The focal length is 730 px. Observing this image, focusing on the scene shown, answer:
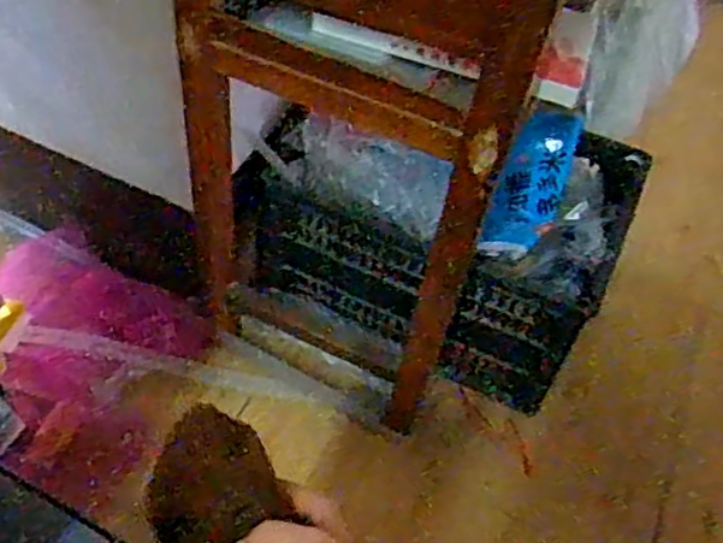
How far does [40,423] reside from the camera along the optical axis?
1.063 m

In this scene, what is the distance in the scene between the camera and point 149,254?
3.577 ft

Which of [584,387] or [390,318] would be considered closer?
[584,387]

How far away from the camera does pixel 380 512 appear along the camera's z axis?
1066 millimetres

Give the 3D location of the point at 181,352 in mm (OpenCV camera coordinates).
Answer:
(-278, 124, 1118)

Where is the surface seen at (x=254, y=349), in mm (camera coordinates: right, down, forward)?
(-162, 118, 1105)

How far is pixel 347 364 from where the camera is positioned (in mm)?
1090

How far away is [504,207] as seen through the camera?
3.157 ft

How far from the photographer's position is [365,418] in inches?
42.51

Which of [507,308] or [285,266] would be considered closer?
[507,308]

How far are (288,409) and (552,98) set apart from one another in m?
0.641

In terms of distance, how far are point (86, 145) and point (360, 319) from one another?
0.463 metres

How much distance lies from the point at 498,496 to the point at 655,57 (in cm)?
60.1

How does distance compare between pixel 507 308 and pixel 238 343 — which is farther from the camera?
pixel 238 343

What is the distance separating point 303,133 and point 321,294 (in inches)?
9.74

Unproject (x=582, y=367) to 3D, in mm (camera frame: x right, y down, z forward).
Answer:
(281, 122, 945)

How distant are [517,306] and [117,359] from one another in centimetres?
60.4

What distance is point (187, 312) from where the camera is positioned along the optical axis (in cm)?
111.6

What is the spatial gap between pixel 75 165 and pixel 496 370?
2.214ft

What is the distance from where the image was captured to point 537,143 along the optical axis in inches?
38.67

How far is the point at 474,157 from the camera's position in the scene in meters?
0.662
